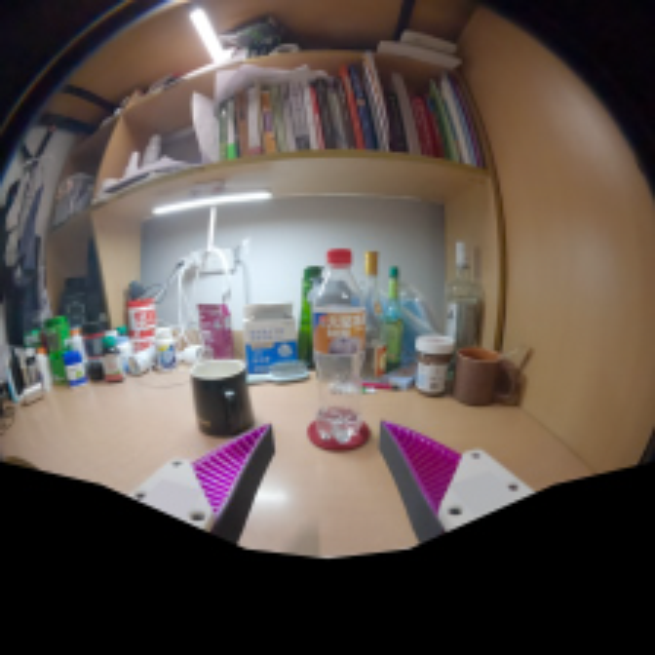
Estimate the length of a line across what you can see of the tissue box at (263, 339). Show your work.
Actual size ~ 12.7 cm
Opposite edges: (244, 339), (296, 339)
Apparent size = 296 - 244 = 52 px
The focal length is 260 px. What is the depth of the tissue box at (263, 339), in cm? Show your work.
Distance from the camera = focal length * actual size / apparent size = 260 * 12.7 / 52 = 63.5 cm
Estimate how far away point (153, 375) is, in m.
0.535
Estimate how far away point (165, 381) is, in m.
0.512
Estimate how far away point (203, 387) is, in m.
0.321
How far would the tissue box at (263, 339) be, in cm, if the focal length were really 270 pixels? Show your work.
Distance from the camera = focal length * actual size / apparent size = 270 * 12.7 / 52 = 65.9 cm
